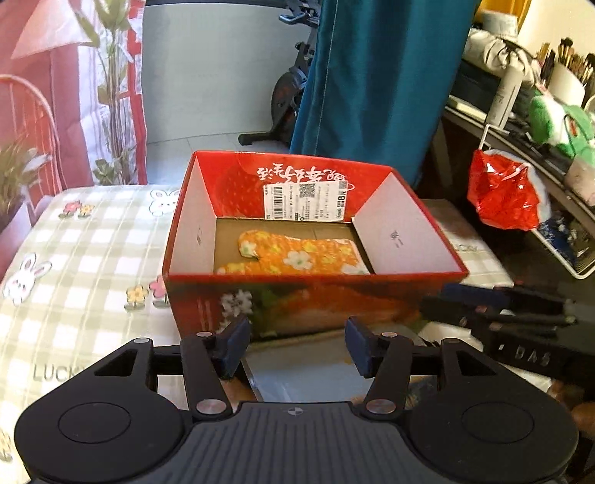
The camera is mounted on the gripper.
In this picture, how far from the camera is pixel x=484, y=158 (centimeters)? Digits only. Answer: 39.0
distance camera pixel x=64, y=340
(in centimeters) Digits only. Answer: 25.1
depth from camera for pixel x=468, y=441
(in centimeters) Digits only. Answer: 4.2
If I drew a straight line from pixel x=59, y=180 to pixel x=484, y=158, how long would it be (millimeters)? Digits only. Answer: 838
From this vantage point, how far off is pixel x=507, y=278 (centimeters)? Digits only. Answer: 48.4
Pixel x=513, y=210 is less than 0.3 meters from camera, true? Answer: No.
